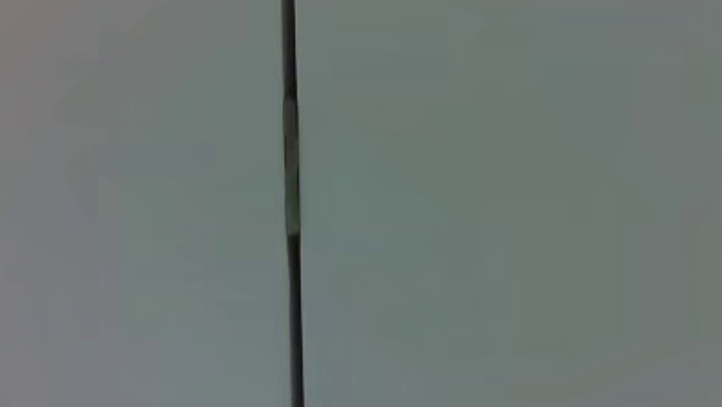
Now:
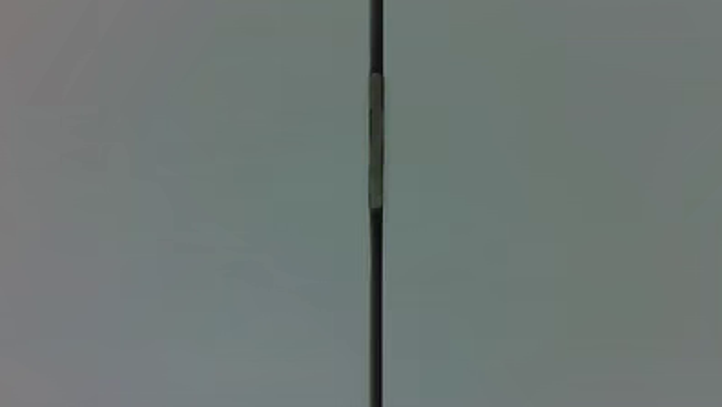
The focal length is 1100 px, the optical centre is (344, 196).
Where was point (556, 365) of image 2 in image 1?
[472, 389]
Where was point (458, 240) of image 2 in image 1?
[374, 265]
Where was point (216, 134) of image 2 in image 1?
[130, 159]
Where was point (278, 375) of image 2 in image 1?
[194, 402]
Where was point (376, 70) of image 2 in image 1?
[290, 96]
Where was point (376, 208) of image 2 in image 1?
[293, 234]
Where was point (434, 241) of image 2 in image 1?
[350, 267]
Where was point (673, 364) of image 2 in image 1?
[586, 387]
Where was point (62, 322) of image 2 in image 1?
out of view
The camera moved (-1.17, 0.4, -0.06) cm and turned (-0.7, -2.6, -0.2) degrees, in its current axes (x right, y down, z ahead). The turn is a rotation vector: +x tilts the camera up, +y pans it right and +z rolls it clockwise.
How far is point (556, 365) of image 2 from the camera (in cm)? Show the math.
In image 1: (472, 389)
Lens distortion: small
With the camera's turn undone = (472, 389) rotated by (0.7, 2.6, 0.2) degrees = (522, 377)
Shift in x = 522 − 556 = -34 px
Pixels from centre = 522 − 344 = 178 px
Depth = (focal length × move right − pixels from centre × move ahead) / shift = (1100 × (-1.17) − 178 × (-0.06)) / (-34) = (-1287 − (-10.68)) / (-34) = -1276.32 / (-34) = 37.5 cm
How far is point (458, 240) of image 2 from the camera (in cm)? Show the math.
In image 1: (374, 265)
Lens distortion: small
With the camera's turn undone = (374, 265) rotated by (0.7, 2.6, 0.2) degrees = (424, 252)
Shift in x = 424 − 458 = -34 px
Pixels from centre = 424 − 344 = 80 px
Depth = (focal length × move right − pixels from centre × move ahead) / shift = (1100 × (-1.17) − 80 × (-0.06)) / (-34) = (-1287 − (-4.8)) / (-34) = -1282.2 / (-34) = 37.7 cm
